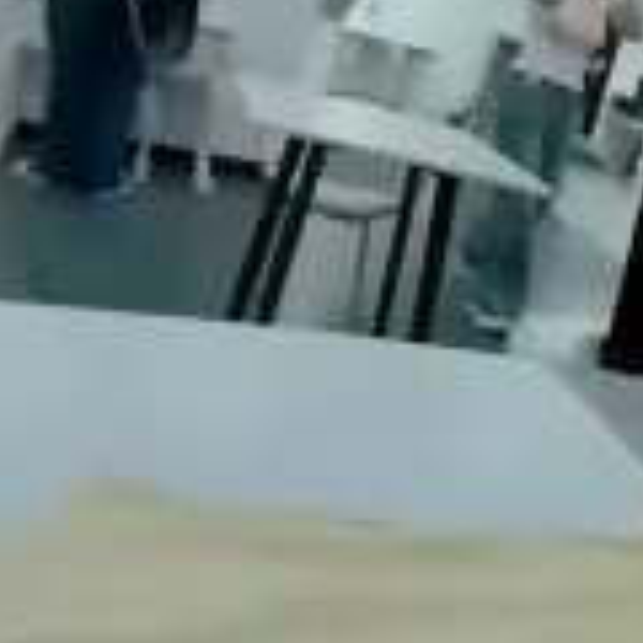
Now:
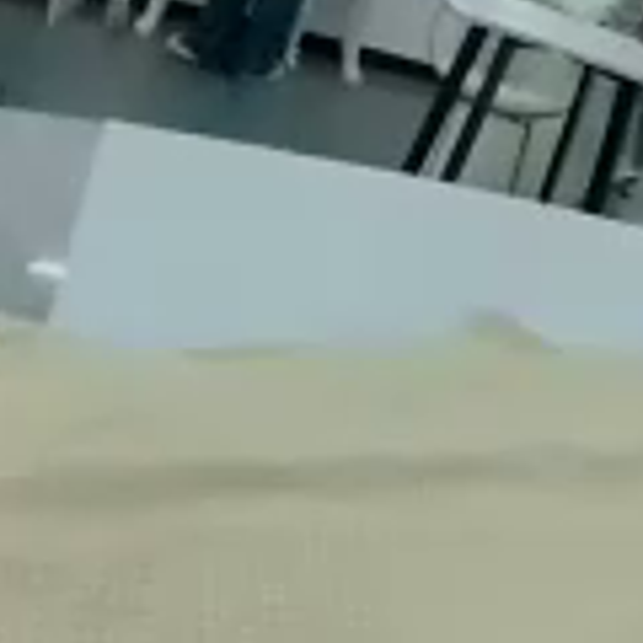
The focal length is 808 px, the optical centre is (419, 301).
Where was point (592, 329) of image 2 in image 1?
[252, 472]
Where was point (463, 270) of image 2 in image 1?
[116, 419]
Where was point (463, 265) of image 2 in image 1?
[120, 412]
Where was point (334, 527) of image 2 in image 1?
out of view
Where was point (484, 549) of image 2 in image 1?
out of view
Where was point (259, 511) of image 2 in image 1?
out of view
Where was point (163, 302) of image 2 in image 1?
out of view
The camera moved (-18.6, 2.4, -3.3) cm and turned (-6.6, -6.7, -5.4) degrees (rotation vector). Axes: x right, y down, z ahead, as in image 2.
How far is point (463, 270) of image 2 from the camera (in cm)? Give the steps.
In image 1: (116, 419)
Lens distortion: too large to triangulate
Estimated depth ≈ 60.9 cm
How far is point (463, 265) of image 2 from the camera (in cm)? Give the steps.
In image 1: (120, 412)
Lens distortion: too large to triangulate
Estimated depth ≈ 61.9 cm
